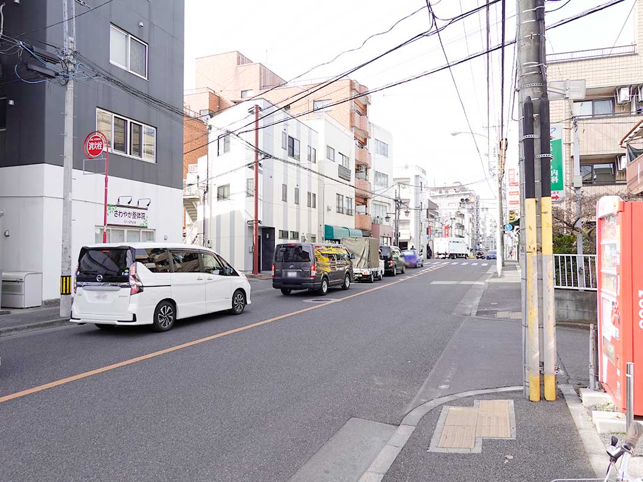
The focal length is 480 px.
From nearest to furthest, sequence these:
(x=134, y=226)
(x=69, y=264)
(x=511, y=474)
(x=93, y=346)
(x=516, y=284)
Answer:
1. (x=511, y=474)
2. (x=93, y=346)
3. (x=69, y=264)
4. (x=134, y=226)
5. (x=516, y=284)

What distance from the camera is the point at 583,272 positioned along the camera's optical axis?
425 inches

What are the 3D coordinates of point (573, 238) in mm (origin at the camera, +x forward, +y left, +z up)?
(16633, -8707, 76)

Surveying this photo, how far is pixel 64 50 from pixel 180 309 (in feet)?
24.8

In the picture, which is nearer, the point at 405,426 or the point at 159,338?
the point at 405,426

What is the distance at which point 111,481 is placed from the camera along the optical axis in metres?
3.60

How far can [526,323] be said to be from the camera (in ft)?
16.9

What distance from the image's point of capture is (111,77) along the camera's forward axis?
16.3 m

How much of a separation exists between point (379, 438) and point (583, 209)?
19.6 meters

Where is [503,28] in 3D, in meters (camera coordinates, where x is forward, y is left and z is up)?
(9.55, -3.61, 4.21)

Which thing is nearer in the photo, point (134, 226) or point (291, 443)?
point (291, 443)

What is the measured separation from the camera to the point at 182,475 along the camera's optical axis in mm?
3714

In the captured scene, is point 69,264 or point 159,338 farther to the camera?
point 69,264

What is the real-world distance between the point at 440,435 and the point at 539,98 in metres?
3.64

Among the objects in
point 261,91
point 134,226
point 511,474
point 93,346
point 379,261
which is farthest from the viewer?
point 261,91

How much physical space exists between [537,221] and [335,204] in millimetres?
36785

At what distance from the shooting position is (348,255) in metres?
20.6

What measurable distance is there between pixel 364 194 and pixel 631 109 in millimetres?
27046

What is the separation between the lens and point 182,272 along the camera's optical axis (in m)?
10.5

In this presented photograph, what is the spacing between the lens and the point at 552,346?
201 inches

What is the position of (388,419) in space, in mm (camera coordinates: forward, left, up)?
(5077, -710, -1878)

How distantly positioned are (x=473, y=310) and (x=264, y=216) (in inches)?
770

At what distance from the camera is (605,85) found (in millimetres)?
25160
